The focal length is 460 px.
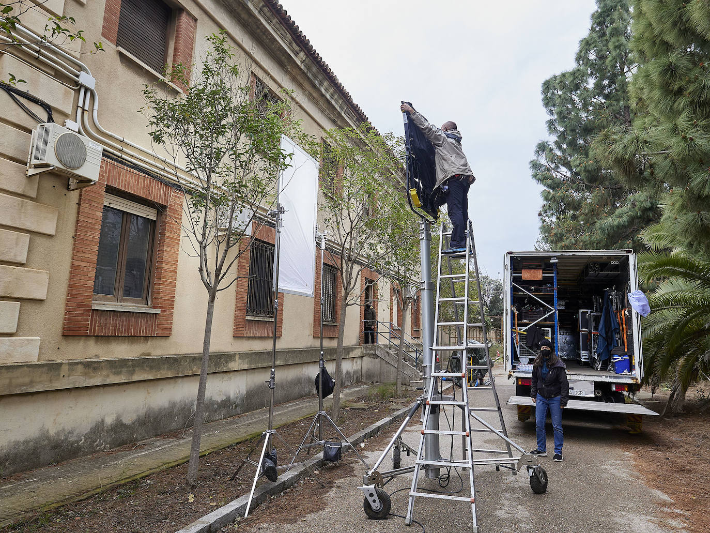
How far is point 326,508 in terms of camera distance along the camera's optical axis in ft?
15.8

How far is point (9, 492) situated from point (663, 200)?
33.3 ft

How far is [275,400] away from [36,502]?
668 cm

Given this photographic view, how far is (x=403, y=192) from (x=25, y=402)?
8922 mm

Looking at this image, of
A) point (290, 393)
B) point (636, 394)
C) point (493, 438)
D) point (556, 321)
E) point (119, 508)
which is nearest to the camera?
point (119, 508)

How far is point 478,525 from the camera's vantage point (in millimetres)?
4301

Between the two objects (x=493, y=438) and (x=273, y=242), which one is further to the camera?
(x=273, y=242)

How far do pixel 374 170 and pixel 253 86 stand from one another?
348 cm

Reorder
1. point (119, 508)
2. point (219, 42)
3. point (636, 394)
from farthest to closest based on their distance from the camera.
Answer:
point (636, 394), point (219, 42), point (119, 508)

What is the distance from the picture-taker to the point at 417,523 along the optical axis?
170 inches

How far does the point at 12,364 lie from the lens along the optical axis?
5309 millimetres

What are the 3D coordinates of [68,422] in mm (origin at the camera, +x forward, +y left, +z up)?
(5945, 3737, -2039)

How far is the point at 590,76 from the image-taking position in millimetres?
23594

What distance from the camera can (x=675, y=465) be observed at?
6.57 metres

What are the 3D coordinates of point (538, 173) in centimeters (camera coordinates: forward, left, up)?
(2448, -988, 500)

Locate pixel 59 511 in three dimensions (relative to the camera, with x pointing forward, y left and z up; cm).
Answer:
(428, 278, -230)

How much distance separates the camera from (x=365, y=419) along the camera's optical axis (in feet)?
31.0

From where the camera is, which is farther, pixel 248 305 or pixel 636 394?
pixel 636 394

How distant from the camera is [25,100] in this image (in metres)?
5.64

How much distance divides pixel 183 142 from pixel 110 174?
2037mm

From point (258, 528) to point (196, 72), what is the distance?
301 inches

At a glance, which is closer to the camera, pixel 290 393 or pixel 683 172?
pixel 683 172

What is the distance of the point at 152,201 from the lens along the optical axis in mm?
7648
